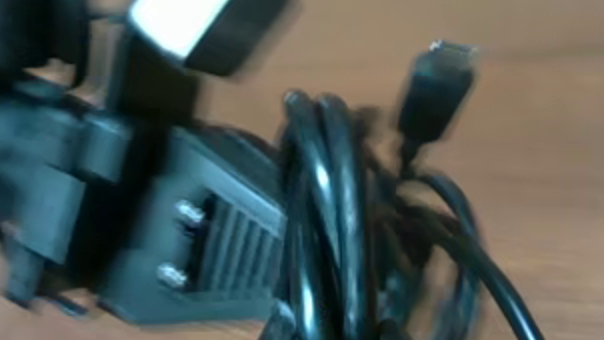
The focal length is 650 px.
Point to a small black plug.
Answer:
(439, 75)

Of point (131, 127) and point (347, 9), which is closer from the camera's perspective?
point (131, 127)

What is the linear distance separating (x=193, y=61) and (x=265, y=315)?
0.083m

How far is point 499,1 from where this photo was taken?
0.665 m

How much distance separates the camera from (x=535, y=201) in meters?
0.572

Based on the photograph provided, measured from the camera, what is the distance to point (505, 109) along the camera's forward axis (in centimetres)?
67.1

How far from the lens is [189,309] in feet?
0.699

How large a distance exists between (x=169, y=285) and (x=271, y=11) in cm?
10.0

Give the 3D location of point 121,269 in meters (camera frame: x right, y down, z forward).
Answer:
(-0.058, 0.032, 0.221)

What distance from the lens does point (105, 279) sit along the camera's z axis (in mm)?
223

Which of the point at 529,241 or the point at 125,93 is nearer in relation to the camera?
the point at 125,93

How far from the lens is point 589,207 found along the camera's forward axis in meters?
0.535

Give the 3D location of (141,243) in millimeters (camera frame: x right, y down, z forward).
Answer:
(-51, 23, 218)

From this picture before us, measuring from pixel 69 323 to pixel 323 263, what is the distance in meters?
0.871

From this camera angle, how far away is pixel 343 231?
97 mm

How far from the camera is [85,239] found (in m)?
0.210

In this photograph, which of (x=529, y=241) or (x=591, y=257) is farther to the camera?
(x=529, y=241)

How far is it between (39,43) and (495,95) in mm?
543
